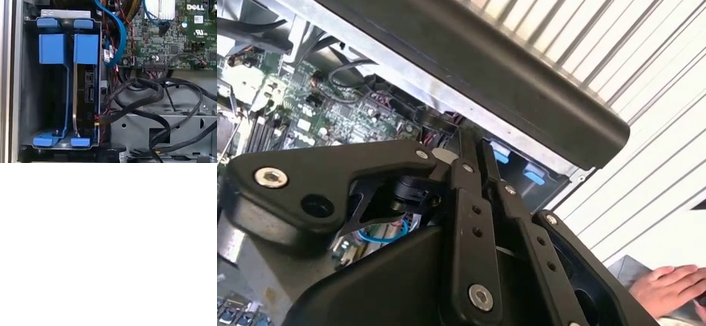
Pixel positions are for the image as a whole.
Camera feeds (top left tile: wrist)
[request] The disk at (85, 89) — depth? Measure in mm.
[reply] Looks like 217 mm.
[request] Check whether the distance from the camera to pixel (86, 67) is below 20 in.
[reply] Yes.
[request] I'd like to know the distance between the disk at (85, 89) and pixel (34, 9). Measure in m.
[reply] The distance is about 0.092 m.
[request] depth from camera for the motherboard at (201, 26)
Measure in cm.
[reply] 36.1 cm, roughly.
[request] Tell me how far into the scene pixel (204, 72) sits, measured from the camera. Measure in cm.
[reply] The depth is 36.8 cm.
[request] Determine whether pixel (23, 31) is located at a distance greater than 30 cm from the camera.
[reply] No.
